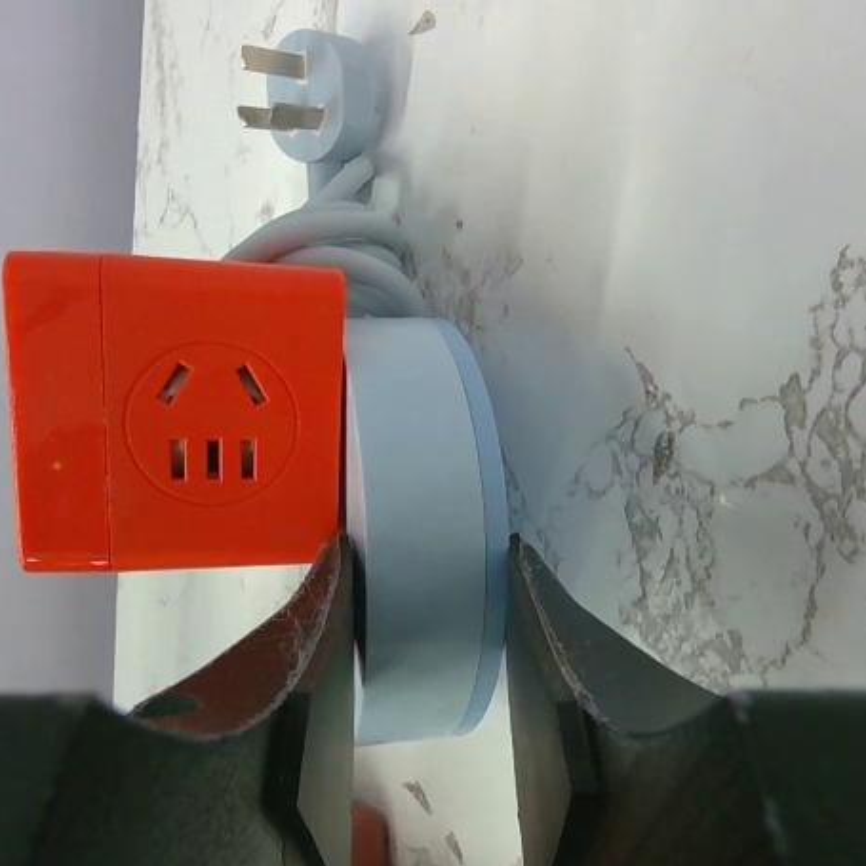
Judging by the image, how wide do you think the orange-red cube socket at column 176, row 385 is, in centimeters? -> I'd put it at 5.7 cm.
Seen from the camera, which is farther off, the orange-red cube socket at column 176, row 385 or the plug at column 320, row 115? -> Farther: the plug
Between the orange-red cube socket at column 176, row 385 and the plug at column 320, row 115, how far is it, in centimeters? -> That's roughly 12.9 cm.
